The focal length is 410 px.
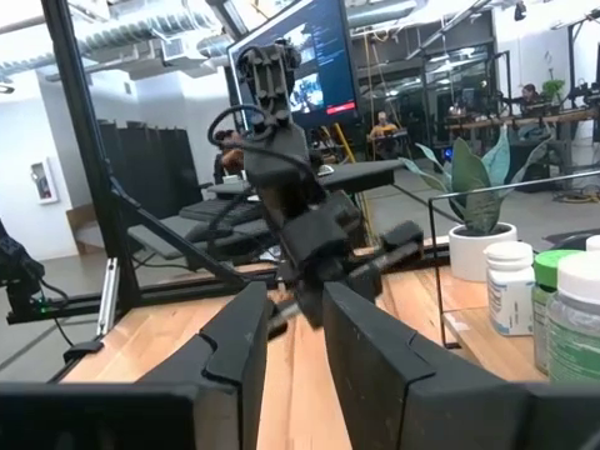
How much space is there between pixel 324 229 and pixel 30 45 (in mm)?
4783

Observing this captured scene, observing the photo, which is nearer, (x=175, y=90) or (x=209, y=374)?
(x=209, y=374)

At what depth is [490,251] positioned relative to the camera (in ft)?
1.37

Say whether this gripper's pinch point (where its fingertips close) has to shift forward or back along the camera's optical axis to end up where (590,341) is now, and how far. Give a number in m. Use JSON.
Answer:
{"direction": "forward", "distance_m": 0.148}

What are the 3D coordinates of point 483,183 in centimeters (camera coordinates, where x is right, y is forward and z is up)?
(26.4, 61.5, 6.1)

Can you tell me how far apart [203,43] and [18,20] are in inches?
75.21

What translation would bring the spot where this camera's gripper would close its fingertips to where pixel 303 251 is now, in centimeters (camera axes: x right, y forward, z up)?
(0.2, 22.7, -0.3)

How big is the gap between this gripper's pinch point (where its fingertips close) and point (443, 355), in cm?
4.8

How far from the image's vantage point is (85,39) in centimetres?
388.2

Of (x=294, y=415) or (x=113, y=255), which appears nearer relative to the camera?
(x=294, y=415)

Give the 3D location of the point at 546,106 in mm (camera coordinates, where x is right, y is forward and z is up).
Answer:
(2468, 4319, 1188)

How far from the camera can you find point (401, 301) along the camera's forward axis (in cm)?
63.2

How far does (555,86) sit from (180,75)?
157.42 inches

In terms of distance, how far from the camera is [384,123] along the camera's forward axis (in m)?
4.87

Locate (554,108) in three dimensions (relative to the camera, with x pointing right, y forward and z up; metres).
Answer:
(2.512, 4.273, 1.161)

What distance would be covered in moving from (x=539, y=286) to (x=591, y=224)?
3.50 metres

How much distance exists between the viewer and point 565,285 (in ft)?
0.89

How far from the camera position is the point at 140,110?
4.61m

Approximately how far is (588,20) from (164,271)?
190.66 inches

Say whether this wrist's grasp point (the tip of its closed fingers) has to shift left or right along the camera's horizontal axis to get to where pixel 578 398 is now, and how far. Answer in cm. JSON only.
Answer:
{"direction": "right", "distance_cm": 2.4}

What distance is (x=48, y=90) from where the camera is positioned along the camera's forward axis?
13.367 feet

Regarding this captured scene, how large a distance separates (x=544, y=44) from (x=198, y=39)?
3.70m

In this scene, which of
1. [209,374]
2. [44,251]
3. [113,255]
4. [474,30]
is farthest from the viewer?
[474,30]

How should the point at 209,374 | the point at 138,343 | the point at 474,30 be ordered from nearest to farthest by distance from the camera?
1. the point at 209,374
2. the point at 138,343
3. the point at 474,30

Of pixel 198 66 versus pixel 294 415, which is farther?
pixel 198 66

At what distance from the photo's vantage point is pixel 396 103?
4.84 m

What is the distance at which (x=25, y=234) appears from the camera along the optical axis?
421.1 centimetres
